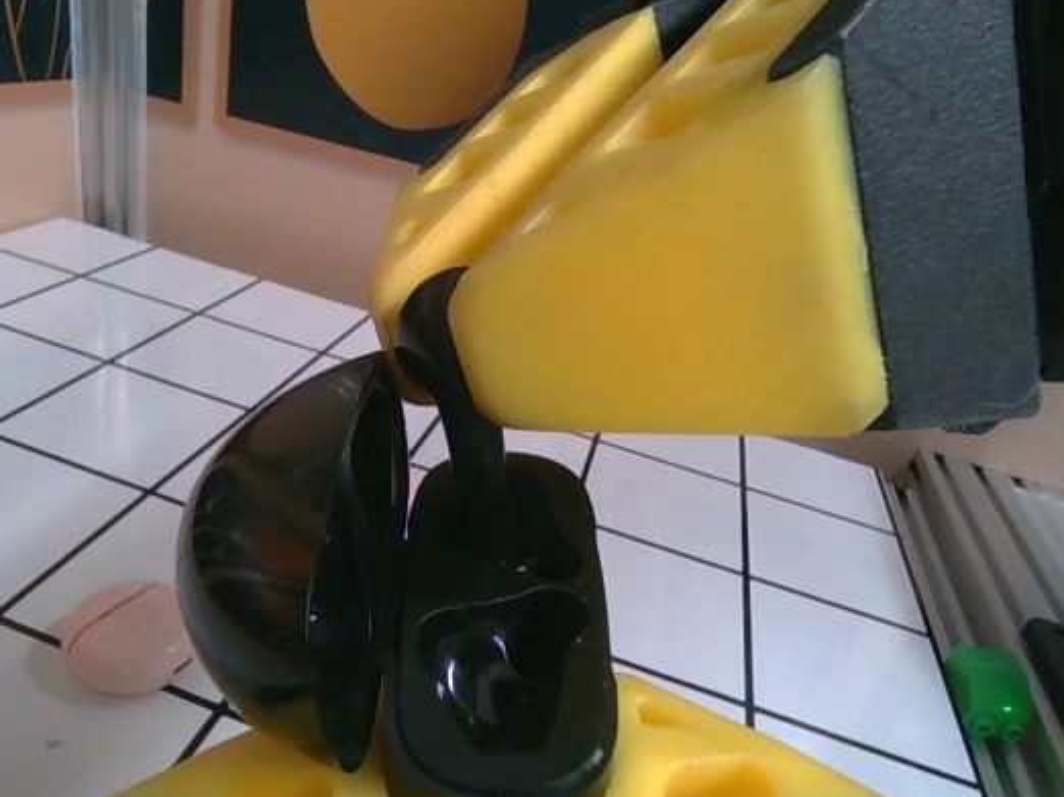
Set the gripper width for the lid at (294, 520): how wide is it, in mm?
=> The lid at (294, 520): about 21 millimeters.
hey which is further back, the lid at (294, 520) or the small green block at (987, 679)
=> Farther: the small green block
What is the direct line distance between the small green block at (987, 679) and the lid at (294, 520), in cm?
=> I'd say 43 centimeters.
